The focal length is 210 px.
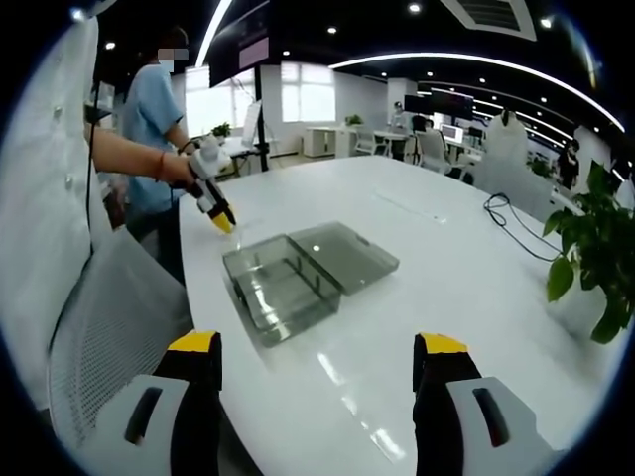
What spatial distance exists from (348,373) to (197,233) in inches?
17.70

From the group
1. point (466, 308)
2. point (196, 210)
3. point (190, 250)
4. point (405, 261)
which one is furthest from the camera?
point (196, 210)

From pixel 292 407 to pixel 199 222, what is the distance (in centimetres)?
50.1

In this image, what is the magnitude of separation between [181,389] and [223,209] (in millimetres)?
425

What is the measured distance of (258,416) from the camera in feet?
0.50

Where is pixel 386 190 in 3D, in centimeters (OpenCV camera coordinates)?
(23.1, -17.6, 67.4)

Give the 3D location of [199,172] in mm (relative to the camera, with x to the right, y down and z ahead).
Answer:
(-229, -137, 344)

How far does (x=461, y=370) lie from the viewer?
0.09 m

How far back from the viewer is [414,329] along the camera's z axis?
240 mm

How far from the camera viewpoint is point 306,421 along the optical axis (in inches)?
5.94

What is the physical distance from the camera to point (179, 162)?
326mm

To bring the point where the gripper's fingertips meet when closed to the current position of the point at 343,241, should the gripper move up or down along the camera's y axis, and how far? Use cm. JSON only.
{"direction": "up", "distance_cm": 6.4}

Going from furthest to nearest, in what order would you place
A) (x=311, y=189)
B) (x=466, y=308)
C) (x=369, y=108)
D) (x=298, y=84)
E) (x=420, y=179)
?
1. (x=369, y=108)
2. (x=298, y=84)
3. (x=420, y=179)
4. (x=311, y=189)
5. (x=466, y=308)

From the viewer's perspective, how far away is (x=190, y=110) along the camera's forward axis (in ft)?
10.64

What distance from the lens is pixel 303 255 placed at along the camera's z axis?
32.1 centimetres

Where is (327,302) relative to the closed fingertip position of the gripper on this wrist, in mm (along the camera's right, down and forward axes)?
(7, 9, 115)

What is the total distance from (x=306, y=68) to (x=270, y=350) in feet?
19.22

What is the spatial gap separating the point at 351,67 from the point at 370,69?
522mm

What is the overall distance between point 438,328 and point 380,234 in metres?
0.24

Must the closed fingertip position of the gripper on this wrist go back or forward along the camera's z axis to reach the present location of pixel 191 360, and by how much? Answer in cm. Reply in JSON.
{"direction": "back", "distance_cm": 2.6}

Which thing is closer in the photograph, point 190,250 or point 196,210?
point 190,250

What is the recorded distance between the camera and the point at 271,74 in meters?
3.70

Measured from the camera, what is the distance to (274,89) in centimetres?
392.2

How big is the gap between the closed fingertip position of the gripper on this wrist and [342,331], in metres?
0.14

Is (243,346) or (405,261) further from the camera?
(405,261)

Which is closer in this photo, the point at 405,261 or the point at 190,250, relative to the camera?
the point at 405,261

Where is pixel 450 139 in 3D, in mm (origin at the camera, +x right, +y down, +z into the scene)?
(1716, -1340, 2084)
